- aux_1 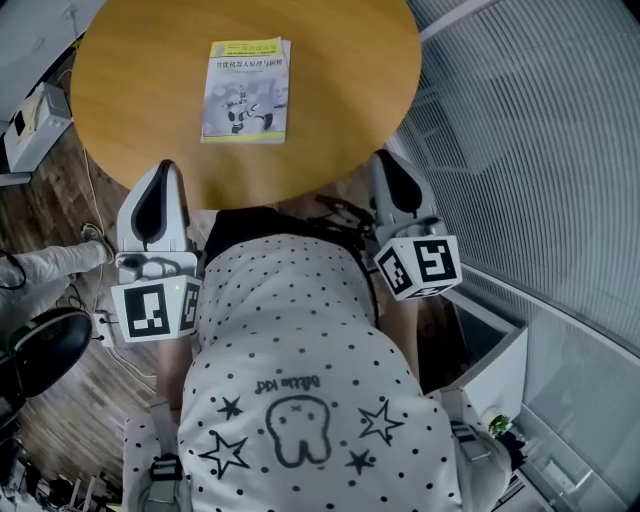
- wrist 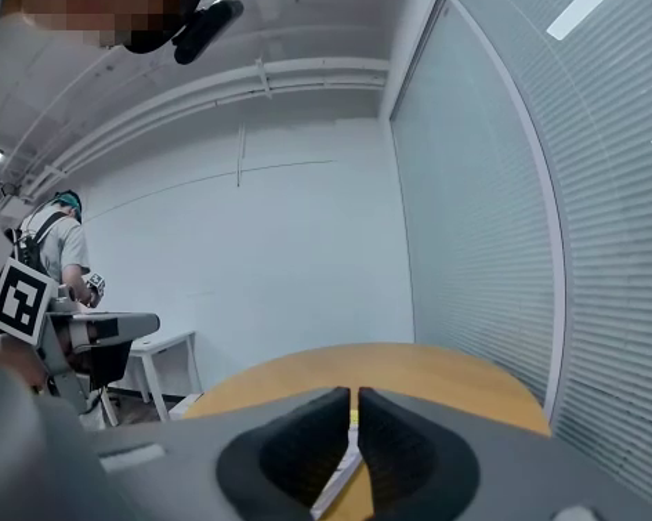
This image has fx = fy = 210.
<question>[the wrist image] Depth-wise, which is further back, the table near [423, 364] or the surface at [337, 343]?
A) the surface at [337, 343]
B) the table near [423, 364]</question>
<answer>A</answer>
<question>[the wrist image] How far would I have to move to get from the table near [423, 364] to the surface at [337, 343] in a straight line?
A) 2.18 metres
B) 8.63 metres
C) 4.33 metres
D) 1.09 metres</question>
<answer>D</answer>
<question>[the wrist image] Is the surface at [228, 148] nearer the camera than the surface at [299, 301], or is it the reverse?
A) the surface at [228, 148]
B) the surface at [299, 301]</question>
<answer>B</answer>
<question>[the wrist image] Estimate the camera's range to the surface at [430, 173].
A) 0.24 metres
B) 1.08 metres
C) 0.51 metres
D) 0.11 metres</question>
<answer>B</answer>
